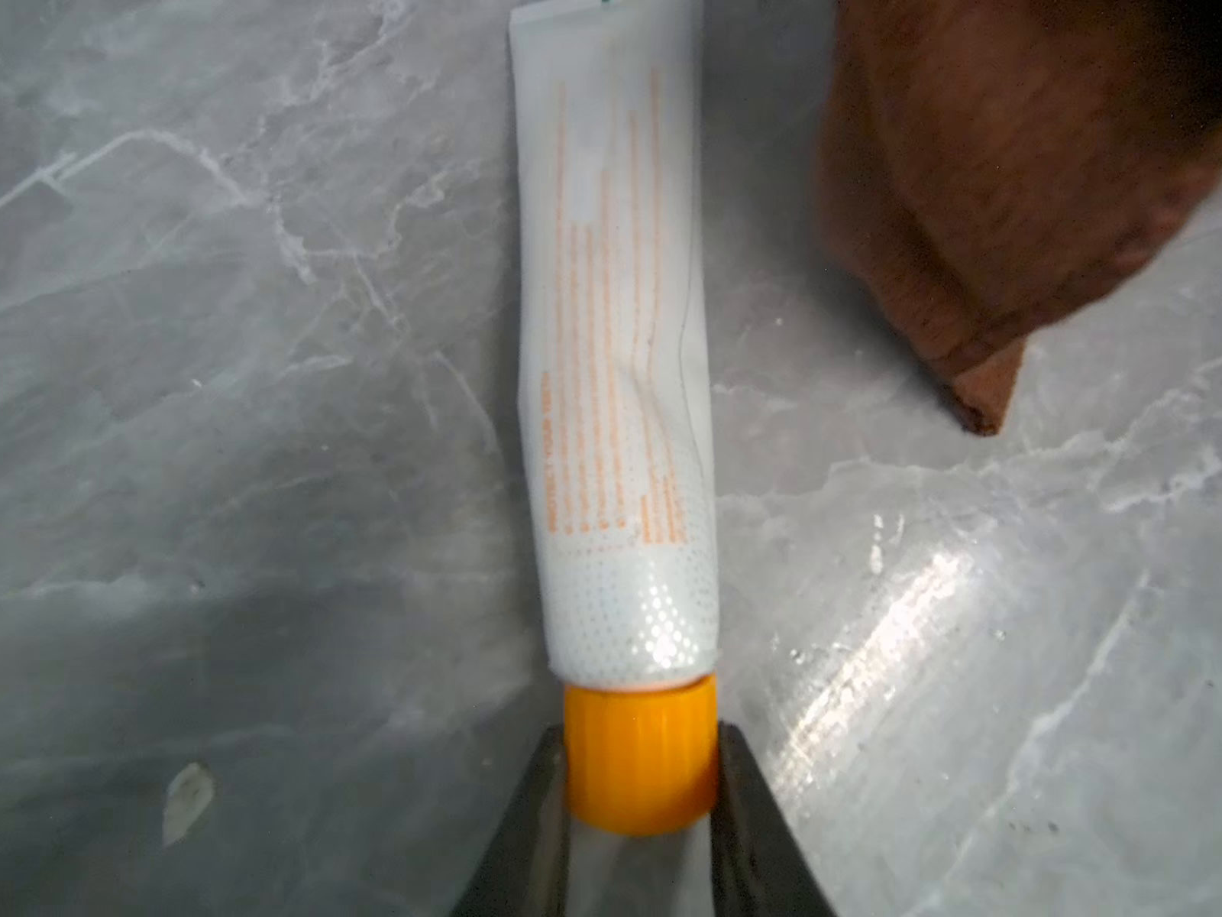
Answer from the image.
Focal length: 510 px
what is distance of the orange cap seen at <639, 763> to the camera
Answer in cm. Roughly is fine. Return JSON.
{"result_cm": 8}
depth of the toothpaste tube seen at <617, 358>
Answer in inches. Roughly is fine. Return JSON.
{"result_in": 4}
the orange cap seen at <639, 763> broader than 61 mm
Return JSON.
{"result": false}
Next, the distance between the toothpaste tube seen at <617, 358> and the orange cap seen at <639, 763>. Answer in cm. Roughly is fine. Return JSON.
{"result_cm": 7}
